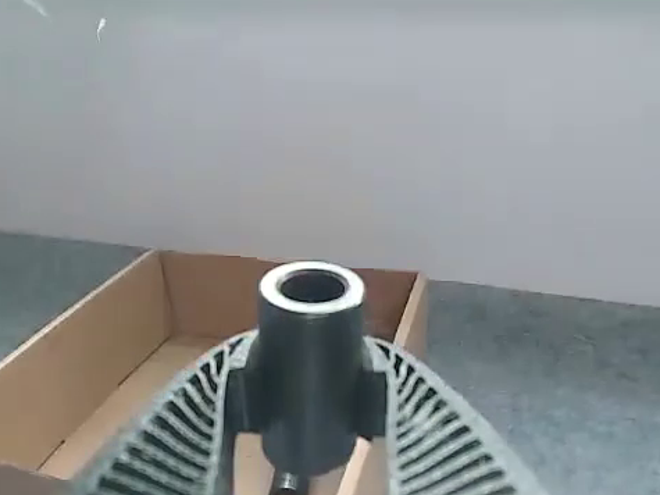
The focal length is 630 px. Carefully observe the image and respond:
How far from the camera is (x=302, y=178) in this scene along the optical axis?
19.58 inches

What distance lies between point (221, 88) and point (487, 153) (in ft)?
0.675

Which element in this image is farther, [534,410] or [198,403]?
[534,410]

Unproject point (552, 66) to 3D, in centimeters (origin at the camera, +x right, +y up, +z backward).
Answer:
(14.3, 11.7, -39.8)

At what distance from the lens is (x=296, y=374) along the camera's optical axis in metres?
0.107

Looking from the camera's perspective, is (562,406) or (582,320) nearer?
(562,406)

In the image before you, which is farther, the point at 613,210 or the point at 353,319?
the point at 613,210

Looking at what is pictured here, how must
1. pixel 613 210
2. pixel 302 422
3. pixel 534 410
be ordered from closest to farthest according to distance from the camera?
1. pixel 302 422
2. pixel 534 410
3. pixel 613 210

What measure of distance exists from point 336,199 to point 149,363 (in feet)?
0.599

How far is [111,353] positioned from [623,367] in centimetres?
31.1

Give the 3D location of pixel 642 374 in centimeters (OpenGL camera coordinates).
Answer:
(19.0, -7.7, -38.0)

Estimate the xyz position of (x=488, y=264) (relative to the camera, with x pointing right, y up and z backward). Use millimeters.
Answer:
(121, -13, -479)

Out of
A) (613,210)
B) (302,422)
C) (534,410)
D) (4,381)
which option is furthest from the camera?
(613,210)

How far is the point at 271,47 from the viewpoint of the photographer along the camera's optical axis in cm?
45.4

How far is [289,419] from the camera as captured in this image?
11.2 centimetres

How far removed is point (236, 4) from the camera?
1.470 feet

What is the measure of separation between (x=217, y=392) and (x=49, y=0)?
1.611ft

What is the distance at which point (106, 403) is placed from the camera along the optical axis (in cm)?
38.2

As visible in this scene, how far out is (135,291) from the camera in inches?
15.90

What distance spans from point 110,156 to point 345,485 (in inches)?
16.00

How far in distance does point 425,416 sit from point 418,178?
376 millimetres

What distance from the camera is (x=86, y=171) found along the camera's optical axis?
56.7cm

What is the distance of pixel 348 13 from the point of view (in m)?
0.424
